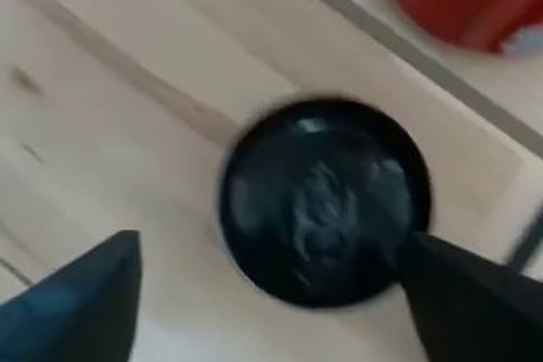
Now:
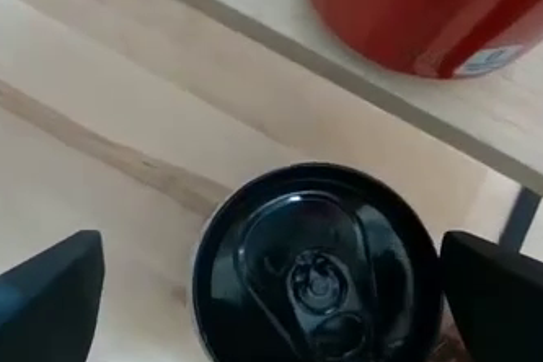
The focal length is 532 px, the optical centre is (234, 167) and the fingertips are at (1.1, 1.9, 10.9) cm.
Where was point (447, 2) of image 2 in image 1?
out of view
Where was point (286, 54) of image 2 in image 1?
[346, 15]
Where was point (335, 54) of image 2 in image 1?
[392, 20]
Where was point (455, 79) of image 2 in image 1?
[500, 55]
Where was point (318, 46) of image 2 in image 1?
[379, 11]
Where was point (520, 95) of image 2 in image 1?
out of view
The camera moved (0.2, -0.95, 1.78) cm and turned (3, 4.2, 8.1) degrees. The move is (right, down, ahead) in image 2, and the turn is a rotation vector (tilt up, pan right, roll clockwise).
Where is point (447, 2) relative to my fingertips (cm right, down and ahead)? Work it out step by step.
Same point in image 1: out of view, so can't triangulate
Estimated depth ≈ 9.6 cm
Right of the camera = (x - centre x) × depth / focal length = (447 - 234) × 9.6 / 532 = 3.8 cm
Down from the camera = (y - centre y) × depth / focal length = (2 - 167) × 9.6 / 532 = -3.0 cm
Offset = (right, down, depth) - fingertips = (3.8, -3.0, 9.6) - (1.1, 1.9, 10.9) = (2.7, -4.9, -1.3) cm
Would the fingertips close on that exact spot? no
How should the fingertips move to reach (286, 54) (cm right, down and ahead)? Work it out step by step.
Same point in image 1: (346, 15)
Lens distortion: small
With the camera's turn undone = (346, 15) rotated by (-3, -4.2, -8.1) degrees = (285, 35)
Shift in y = 35 - 54 = -19 px
Pixels from centre = 35 - 167 = -132 px
Depth = (focal length × move down - pixels from centre × move ahead) / shift = (532 × (-0.95) - (-132) × 1.78) / (-19) = (-505.4 - (-234.96)) / (-19) = -270.44 / (-19) = 14.2 cm
Right of the camera = (x - centre x) × depth / focal length = (286 - 234) × 14.2 / 532 = 1.4 cm
Down from the camera = (y - centre y) × depth / focal length = (54 - 167) × 14.2 / 532 = -3.0 cm
Offset = (right, down, depth) - fingertips = (1.4, -3.0, 14.2) - (1.1, 1.9, 10.9) = (0.3, -4.9, 3.3) cm
Would the fingertips close on that exact spot? no
